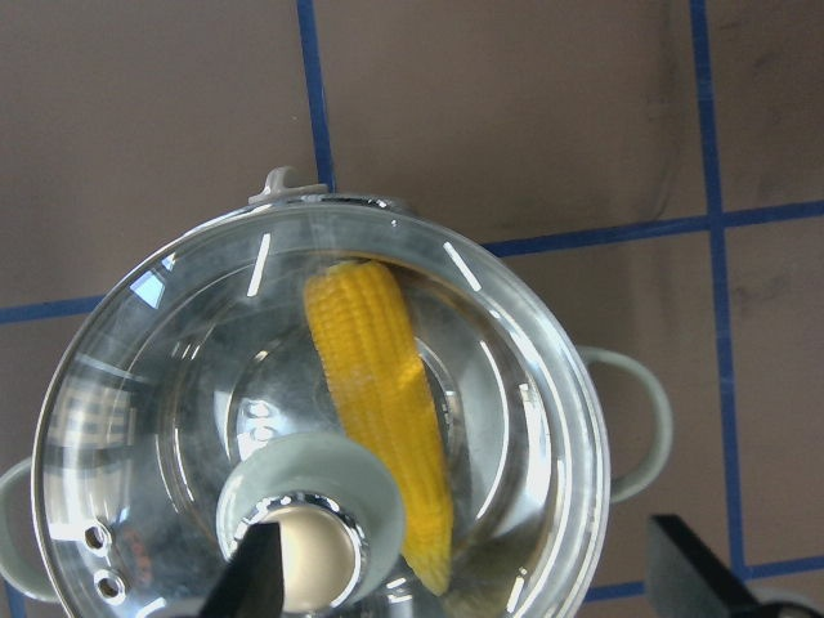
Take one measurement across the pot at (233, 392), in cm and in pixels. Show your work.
True size ≈ 26.3 cm
Edges: (48, 393), (663, 393)
Size in pixels = 663 − 48 = 615 px
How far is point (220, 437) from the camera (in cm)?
31.2
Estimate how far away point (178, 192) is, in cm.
36.7
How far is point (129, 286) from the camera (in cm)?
24.1
